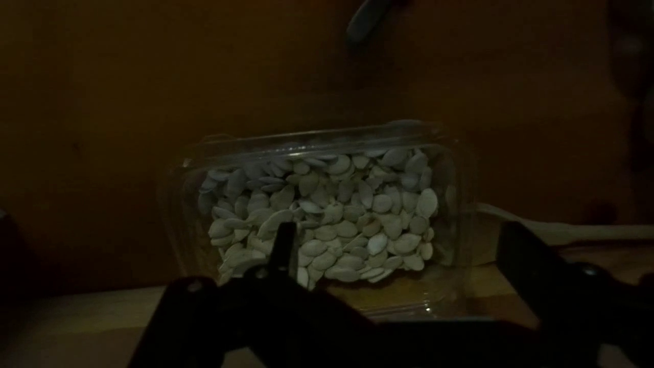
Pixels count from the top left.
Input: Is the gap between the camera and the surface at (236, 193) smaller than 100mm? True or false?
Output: False.
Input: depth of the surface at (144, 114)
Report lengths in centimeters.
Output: 25.6
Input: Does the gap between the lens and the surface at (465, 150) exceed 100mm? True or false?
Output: True.
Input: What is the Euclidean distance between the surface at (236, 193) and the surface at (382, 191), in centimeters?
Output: 9.5
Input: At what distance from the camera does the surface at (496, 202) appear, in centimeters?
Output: 29.9
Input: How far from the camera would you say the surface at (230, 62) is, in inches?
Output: 9.5
